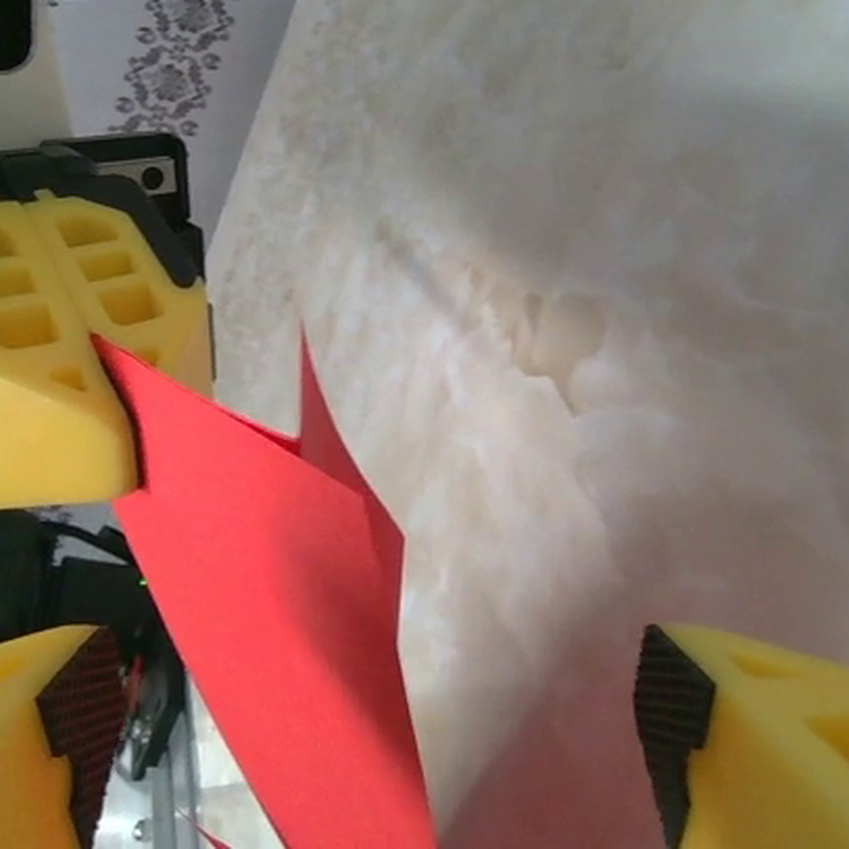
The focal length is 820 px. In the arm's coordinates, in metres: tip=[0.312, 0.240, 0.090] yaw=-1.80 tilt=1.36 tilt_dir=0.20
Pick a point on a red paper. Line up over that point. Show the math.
Red paper: at (234, 583)
Spot straight below the gripper: (844, 734)
Offset right in the picture ≈ -0.036 m
Offset up in the picture ≈ 0.021 m
Picture right, in the arm's axes = (cos(yaw), sin(yaw)) = (cos(-1.80), sin(-1.80)) = (-0.227, -0.974)
Picture up, in the arm's axes = (-sin(yaw), cos(yaw)) = (0.974, -0.227)
Move = offset right × picture right + offset up × picture up = -0.036 × (-0.227, -0.974) + 0.021 × (0.974, -0.227) = (0.029, 0.030) m
New position = tip + move = (0.312, 0.240) + (0.029, 0.030) = (0.341, 0.270) m
Distance to move = √(0.029² + 0.030²) = 0.042 m
Lined up to begin with (within 0.02 m)? 0.042 ≥ 0.02, so no
